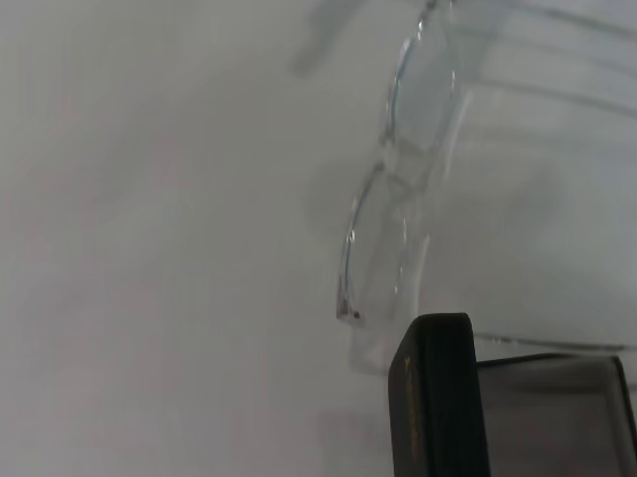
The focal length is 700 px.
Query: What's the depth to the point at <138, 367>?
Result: about 355 millimetres
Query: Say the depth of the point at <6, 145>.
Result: about 467 millimetres
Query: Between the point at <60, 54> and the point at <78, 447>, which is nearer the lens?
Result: the point at <78, 447>
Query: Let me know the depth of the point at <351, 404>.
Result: about 302 millimetres
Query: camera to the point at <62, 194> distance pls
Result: about 426 millimetres
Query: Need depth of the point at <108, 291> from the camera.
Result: about 381 millimetres
